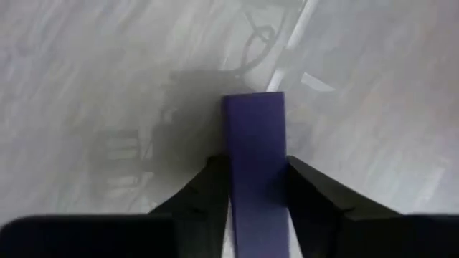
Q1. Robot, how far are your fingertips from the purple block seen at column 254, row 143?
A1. It's 2.2 cm.

